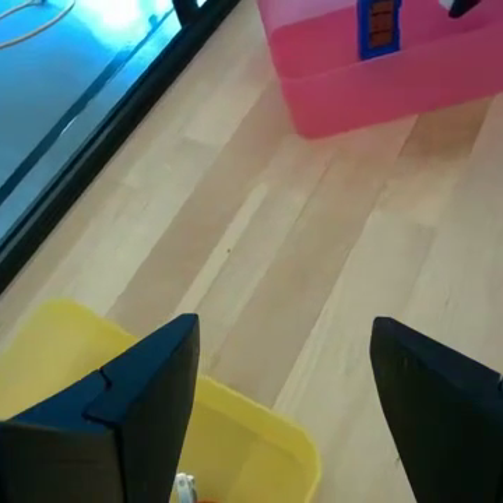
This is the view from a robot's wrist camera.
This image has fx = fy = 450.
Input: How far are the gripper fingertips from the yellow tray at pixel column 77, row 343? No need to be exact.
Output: About 22 cm
